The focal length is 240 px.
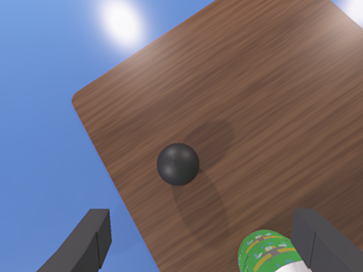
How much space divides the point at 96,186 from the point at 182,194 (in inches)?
3.85

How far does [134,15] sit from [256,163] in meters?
0.248

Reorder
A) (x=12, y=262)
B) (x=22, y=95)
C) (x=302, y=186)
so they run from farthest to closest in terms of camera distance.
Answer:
(x=22, y=95) > (x=12, y=262) > (x=302, y=186)

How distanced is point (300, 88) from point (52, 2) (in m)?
0.364

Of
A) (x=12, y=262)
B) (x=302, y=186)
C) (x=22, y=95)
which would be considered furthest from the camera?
(x=22, y=95)

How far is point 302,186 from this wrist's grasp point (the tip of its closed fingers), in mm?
171

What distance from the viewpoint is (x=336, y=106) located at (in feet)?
0.834

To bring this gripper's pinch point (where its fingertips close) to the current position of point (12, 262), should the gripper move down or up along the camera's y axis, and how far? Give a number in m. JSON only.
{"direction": "down", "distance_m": 0.099}

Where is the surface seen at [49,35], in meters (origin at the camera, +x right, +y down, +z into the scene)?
(-0.186, -0.141, 0.344)

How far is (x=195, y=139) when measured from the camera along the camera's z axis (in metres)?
0.269

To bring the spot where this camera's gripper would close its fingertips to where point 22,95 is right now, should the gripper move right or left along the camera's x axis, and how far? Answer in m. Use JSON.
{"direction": "left", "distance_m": 0.221}

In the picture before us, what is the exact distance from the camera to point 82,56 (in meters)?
0.325

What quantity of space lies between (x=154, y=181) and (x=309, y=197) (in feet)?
0.513

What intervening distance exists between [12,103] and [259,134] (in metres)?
0.315

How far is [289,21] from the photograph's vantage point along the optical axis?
28.7cm

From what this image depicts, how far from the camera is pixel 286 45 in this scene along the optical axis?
28.0 centimetres

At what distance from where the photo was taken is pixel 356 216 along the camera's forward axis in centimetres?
22.6

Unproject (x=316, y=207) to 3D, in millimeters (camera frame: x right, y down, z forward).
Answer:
(129, 68, 233)

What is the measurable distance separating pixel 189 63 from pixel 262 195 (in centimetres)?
17.1

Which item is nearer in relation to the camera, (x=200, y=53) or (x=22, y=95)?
(x=200, y=53)

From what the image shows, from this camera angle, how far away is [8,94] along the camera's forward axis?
329 millimetres

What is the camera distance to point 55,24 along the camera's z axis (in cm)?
34.7

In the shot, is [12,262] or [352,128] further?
[12,262]

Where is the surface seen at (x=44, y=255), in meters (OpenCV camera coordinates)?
(-0.149, 0.130, 0.266)

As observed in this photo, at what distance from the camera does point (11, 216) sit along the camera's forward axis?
0.930ft

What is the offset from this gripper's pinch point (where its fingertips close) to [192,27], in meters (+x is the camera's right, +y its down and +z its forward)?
(0.005, -0.176, 0.198)
